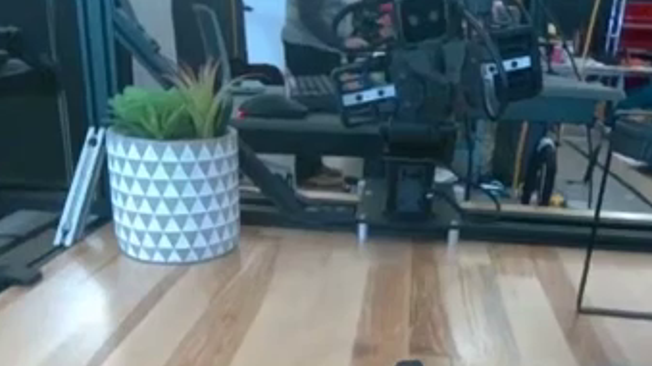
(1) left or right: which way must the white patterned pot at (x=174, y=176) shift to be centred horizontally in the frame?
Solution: Right
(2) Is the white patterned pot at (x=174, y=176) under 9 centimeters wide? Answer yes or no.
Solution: No
